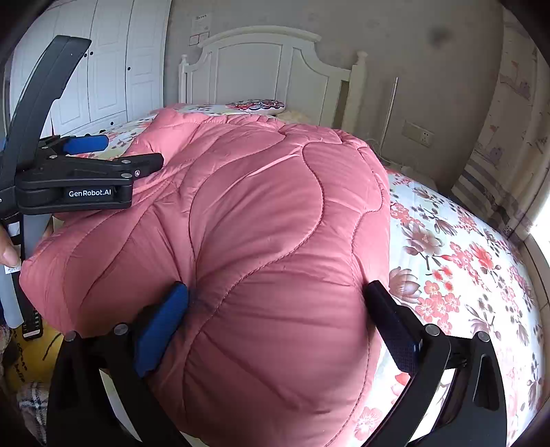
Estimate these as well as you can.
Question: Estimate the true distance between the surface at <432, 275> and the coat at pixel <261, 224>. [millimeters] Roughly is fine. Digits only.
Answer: 235

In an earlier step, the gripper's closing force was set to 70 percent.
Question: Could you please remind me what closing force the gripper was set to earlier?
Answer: The gripper's closing force was set to 70 percent.

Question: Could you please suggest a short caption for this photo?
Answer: Gripper holding pink quilted fabric in a bedroom

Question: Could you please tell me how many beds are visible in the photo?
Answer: One bed

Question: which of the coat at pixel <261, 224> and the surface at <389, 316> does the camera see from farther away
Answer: coat at pixel <261, 224>

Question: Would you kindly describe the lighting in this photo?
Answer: Bright daylight, coming from the right

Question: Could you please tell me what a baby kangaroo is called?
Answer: A baby kangaroo is called a joey.

